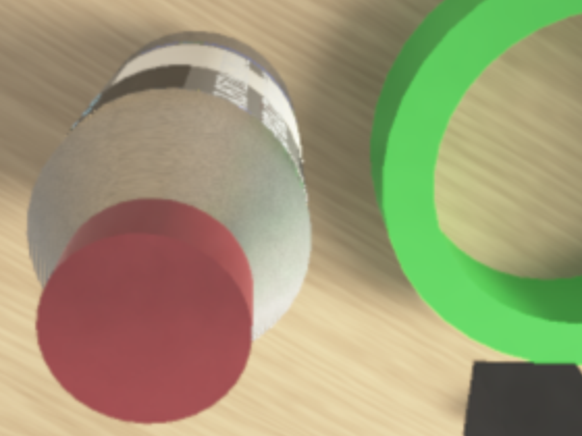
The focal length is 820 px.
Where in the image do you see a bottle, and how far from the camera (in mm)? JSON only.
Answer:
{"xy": [169, 229], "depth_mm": 109}

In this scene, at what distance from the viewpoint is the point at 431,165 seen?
0.610ft

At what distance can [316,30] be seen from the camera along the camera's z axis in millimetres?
197

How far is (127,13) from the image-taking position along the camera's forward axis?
0.194 metres

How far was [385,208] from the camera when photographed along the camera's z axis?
0.190 metres

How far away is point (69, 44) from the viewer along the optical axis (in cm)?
19.6

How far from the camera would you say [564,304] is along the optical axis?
8.35 inches
